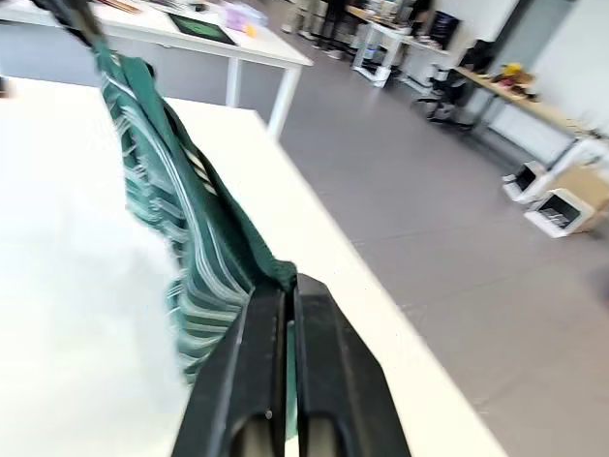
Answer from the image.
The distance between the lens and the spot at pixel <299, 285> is 8cm.
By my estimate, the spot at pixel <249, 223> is 10cm from the camera.
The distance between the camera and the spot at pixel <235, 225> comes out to 10cm.
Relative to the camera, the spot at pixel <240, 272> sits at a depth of 10cm.
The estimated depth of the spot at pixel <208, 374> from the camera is 6cm.
